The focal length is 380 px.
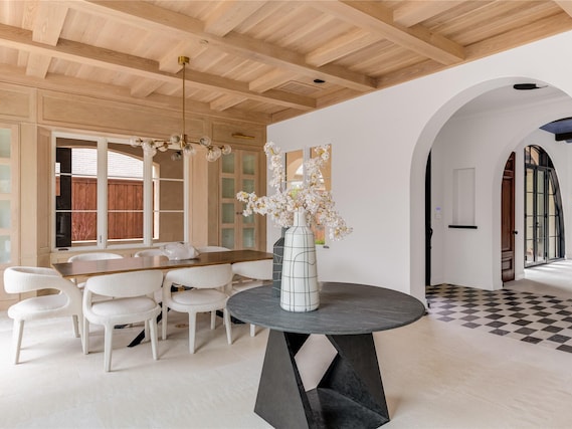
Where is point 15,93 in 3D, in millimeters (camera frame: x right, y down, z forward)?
(-3278, -1462, 4583)

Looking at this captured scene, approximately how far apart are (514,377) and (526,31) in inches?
115

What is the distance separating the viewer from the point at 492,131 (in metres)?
5.67

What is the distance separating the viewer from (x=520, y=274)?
665 cm

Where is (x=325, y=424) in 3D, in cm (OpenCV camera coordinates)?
(22, 120, 214)

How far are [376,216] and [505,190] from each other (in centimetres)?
315

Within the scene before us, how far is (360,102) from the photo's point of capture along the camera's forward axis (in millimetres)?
4909

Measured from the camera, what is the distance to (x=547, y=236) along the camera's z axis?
868 cm

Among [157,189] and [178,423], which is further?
[157,189]

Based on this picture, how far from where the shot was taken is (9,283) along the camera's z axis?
2.96 metres

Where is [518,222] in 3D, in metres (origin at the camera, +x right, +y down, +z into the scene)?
(4.11, 0.14, 6.60)

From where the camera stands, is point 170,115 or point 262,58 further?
point 170,115

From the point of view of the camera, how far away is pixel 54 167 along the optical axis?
502 centimetres

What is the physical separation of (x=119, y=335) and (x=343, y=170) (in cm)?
331

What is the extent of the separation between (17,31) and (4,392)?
3.07m

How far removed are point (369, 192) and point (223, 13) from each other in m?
2.69

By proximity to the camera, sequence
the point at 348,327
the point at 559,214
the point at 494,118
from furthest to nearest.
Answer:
the point at 559,214
the point at 494,118
the point at 348,327

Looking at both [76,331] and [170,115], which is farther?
[170,115]

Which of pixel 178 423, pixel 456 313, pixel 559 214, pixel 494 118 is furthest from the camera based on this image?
pixel 559 214

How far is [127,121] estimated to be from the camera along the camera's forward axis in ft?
17.5

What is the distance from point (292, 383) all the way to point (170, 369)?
4.30ft

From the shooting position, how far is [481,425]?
2145 mm

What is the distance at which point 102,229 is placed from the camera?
5.28 metres
